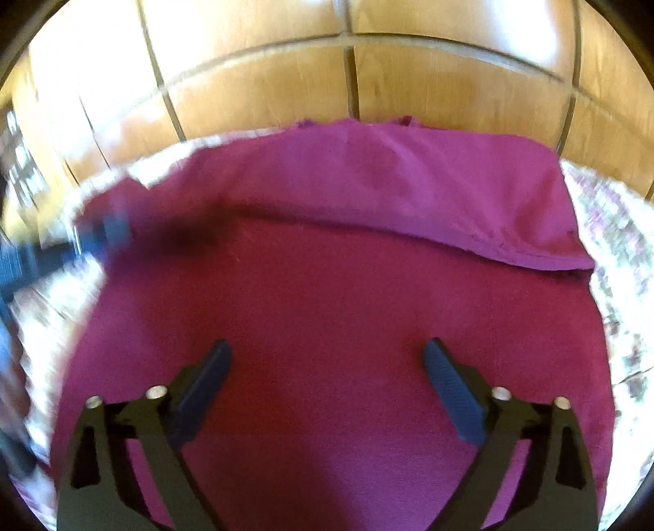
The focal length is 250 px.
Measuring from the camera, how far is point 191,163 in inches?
9.72

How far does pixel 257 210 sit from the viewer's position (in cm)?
18.7

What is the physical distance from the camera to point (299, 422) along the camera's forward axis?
0.101 metres

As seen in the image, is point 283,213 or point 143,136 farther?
point 143,136

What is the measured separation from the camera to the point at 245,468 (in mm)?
87

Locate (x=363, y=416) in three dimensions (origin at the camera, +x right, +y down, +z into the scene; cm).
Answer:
(1.7, 6.5, 10.1)

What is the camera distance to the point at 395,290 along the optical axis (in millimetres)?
138

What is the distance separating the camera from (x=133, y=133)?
43.4cm

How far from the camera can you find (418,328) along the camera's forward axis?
0.124m

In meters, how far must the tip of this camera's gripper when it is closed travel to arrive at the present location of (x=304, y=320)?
0.018

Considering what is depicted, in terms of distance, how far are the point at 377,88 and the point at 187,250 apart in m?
0.358

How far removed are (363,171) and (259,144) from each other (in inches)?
4.43

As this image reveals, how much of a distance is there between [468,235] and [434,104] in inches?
12.03

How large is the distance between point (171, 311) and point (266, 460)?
0.367ft

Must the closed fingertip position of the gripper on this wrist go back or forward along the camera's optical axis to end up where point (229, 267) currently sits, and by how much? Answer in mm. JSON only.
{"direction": "forward", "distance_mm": 34}

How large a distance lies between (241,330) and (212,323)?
0.021 meters

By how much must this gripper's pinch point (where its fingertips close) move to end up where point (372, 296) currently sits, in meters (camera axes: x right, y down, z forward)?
(0.025, -0.024, 0.009)

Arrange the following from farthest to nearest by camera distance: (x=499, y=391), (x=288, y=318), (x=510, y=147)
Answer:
(x=510, y=147) > (x=288, y=318) > (x=499, y=391)

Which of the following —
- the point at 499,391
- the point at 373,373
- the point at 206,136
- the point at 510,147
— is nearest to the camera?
the point at 499,391

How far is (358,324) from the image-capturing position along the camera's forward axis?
130 mm

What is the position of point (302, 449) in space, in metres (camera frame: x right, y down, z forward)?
(-0.011, 0.080, 0.093)

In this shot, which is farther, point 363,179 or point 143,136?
point 143,136

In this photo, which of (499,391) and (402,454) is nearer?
(499,391)

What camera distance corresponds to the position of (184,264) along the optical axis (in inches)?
6.68

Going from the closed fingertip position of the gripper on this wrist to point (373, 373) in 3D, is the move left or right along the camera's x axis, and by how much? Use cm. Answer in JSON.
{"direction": "right", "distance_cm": 2.2}

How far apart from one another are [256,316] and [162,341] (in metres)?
0.066

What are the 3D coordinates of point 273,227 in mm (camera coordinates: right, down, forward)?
(-39, -34, 180)
